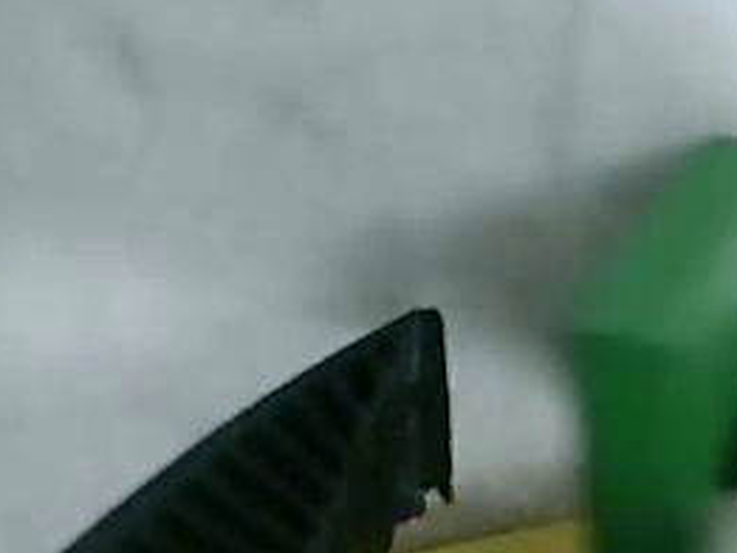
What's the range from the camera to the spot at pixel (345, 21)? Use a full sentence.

The depth of the spot at pixel (345, 21) is 0.118 m.

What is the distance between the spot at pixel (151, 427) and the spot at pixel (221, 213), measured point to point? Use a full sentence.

The real-world distance between the spot at pixel (151, 427) and the spot at pixel (221, 213) is approximately 0.027 m.

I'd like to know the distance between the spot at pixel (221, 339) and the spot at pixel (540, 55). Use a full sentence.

The distance separating the spot at pixel (221, 339) and the spot at pixel (540, 55) is roughly 0.045 m.

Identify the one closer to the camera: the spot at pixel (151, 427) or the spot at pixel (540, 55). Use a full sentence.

Between the spot at pixel (151, 427) and the spot at pixel (540, 55), the one more in the foreground is the spot at pixel (540, 55).

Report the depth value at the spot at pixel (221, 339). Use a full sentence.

In camera coordinates, the spot at pixel (221, 339) has a depth of 0.135 m.

